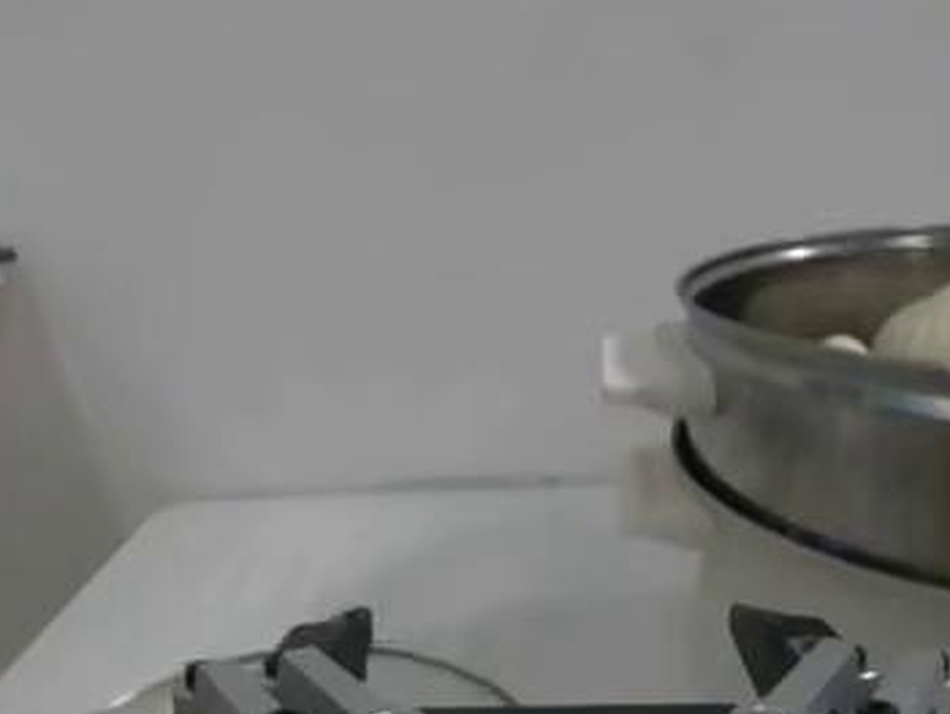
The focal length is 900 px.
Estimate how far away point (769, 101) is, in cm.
63.7
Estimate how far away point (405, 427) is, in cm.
73.6
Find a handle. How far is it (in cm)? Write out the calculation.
Position in the image: (658, 378)
Edges: (603, 370), (709, 370)
Size in the image = 709 - 603 = 106 px
True size ≈ 4.4 cm
Depth = focal length × true size / size in the image = 900 × 4.4 / 106 = 37.4 cm
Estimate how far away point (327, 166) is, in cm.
67.1
